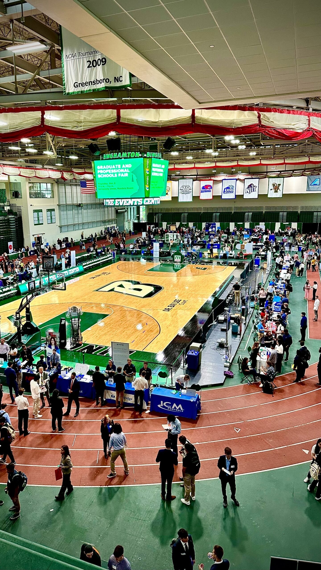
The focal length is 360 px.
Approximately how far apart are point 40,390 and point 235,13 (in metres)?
10.1

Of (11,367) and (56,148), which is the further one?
(56,148)

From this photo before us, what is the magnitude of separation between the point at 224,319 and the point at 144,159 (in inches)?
321

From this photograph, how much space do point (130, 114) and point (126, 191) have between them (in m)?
4.49

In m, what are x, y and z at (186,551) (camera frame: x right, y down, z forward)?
(0.34, 3.57, 4.85)

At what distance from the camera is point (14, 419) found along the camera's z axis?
33.6 feet

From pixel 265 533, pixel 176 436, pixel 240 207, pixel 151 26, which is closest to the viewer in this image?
pixel 151 26

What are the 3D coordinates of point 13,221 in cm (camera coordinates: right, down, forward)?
(-1408, -607, 3481)

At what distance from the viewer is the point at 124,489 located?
7266 mm

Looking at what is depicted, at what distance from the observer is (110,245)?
148 feet

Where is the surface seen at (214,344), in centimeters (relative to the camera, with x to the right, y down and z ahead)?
(231, 254, 1555)

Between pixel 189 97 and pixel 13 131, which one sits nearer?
pixel 189 97

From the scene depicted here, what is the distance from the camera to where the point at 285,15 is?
12.6 feet

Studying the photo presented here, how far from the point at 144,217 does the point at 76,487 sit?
50957 mm

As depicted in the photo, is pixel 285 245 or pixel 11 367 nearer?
pixel 11 367

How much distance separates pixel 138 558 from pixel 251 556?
1.77 m

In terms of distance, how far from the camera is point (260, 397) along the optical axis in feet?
36.5

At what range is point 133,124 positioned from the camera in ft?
33.8

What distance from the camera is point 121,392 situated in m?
10.6

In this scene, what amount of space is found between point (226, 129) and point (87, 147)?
19.4m

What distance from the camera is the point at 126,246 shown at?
143 feet

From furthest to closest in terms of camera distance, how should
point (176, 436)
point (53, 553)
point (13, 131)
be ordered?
point (13, 131) > point (176, 436) > point (53, 553)

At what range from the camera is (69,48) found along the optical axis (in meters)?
7.55
